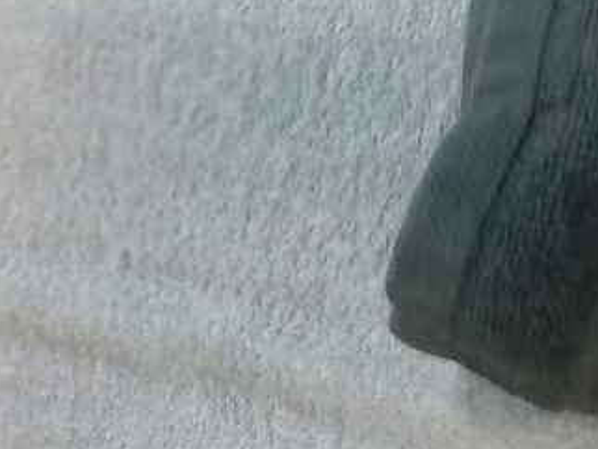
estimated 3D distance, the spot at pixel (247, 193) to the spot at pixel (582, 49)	130 mm.
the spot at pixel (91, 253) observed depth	414 mm.
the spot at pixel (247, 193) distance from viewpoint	372 mm.
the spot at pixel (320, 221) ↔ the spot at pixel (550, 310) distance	100 mm.
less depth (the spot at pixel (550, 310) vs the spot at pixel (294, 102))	The spot at pixel (550, 310).
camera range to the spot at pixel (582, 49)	280 mm.
